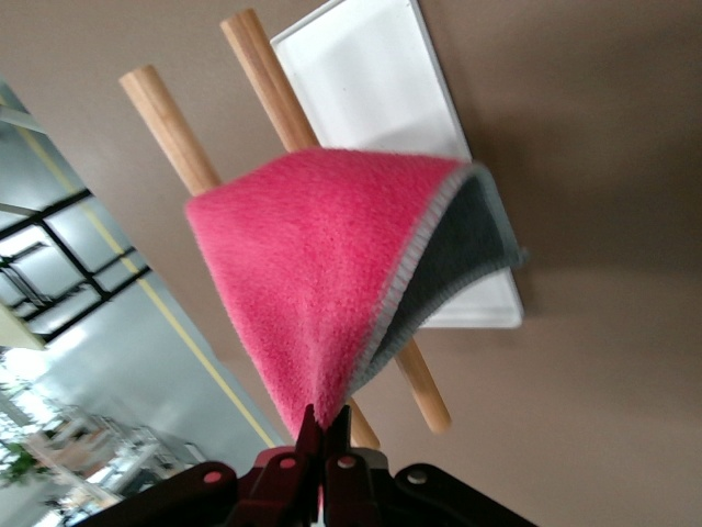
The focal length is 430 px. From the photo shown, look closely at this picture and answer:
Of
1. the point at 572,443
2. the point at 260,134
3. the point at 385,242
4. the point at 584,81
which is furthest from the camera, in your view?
the point at 572,443

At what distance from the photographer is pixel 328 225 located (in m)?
0.163

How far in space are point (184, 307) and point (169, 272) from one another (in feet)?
0.205

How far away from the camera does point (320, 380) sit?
0.148 metres

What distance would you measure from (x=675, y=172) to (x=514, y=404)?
0.761 ft

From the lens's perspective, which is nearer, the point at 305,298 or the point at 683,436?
the point at 305,298

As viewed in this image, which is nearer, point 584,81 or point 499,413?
point 584,81

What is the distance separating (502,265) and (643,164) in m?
0.087

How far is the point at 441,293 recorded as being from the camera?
0.648 ft

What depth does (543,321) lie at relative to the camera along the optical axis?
0.304 meters

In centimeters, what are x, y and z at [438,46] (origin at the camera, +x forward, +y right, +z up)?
(23.3, 4.6, 12.2)

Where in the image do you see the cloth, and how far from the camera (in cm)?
(330, 265), 15.9 cm

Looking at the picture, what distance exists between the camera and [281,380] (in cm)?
16.9

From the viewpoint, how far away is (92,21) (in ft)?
1.176

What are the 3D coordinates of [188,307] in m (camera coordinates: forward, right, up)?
(0.593, -0.233, -0.056)

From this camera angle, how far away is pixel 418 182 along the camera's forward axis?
0.509ft

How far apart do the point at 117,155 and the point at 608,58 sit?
1.499 feet

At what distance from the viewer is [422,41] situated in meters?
0.233

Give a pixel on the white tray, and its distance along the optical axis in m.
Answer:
(373, 89), 0.265 m
